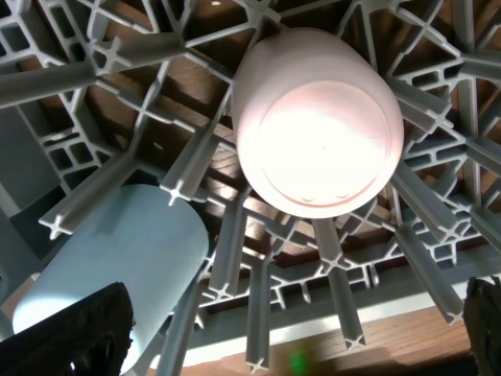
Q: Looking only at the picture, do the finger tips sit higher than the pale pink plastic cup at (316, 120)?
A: no
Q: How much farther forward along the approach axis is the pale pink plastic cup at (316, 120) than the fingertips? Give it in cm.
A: 3.5 centimetres
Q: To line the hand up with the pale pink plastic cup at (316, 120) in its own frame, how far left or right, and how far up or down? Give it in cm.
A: right by 0.8 centimetres and up by 4.5 centimetres
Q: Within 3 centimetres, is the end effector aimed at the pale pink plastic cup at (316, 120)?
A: no
